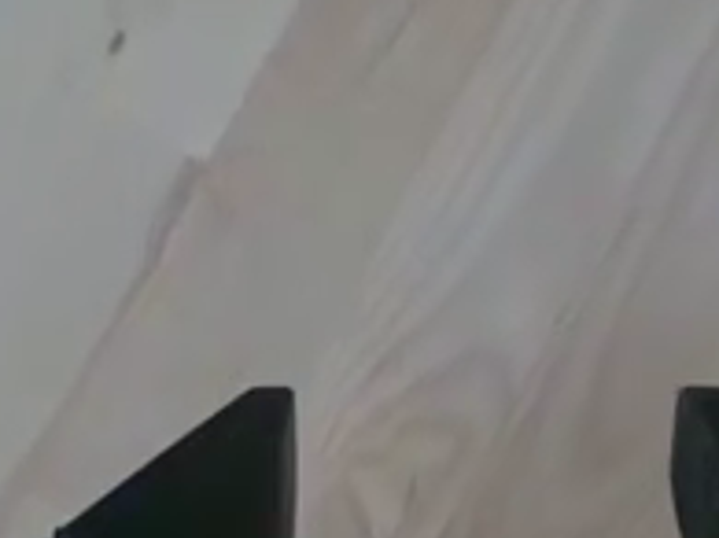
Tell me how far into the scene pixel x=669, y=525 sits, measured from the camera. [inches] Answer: I'd estimate 10.5in.
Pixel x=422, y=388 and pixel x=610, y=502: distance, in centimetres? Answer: ~5.0cm
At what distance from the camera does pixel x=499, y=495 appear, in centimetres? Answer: It's 27.6cm away.
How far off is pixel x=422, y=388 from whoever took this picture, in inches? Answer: I'd estimate 11.1in.
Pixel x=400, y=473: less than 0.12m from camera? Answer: No.
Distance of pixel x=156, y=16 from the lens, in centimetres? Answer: The camera is 30.2cm from pixel x=156, y=16.
